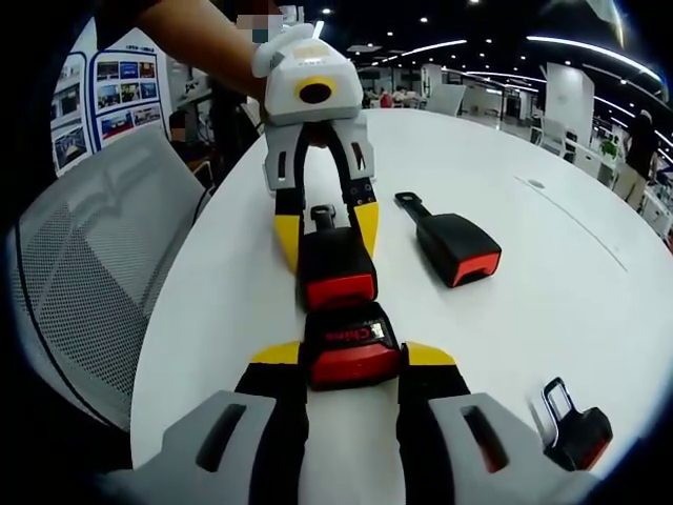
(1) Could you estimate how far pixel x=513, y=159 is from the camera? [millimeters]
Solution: 439
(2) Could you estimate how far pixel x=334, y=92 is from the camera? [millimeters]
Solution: 128
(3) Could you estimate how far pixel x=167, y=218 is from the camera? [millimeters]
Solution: 287
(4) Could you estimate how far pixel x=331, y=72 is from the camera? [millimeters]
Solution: 114
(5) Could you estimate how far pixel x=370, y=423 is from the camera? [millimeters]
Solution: 93
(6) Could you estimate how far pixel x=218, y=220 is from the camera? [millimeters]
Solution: 282
